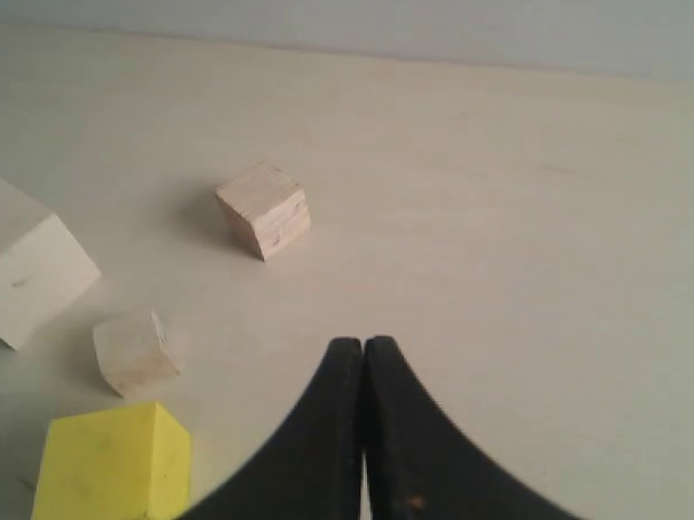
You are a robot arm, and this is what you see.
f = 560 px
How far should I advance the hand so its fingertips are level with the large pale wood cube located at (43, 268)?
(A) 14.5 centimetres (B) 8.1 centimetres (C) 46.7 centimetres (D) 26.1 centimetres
(D) 26.1 centimetres

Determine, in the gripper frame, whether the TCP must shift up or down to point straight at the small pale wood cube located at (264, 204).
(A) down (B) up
(A) down

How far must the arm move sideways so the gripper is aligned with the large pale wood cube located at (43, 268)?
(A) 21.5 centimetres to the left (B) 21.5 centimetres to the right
(A) 21.5 centimetres to the left

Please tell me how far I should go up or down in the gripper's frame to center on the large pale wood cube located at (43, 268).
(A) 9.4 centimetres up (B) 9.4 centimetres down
(B) 9.4 centimetres down

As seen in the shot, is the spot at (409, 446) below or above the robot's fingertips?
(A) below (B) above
(A) below

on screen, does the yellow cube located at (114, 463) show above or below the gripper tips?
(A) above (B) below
(B) below

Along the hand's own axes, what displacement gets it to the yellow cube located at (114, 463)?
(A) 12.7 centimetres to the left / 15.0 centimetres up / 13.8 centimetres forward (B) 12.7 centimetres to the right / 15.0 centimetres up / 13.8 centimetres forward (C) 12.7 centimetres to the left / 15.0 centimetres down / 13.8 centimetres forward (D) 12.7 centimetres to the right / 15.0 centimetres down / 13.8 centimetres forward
(C) 12.7 centimetres to the left / 15.0 centimetres down / 13.8 centimetres forward

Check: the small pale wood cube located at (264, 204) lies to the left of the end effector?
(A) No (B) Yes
(B) Yes

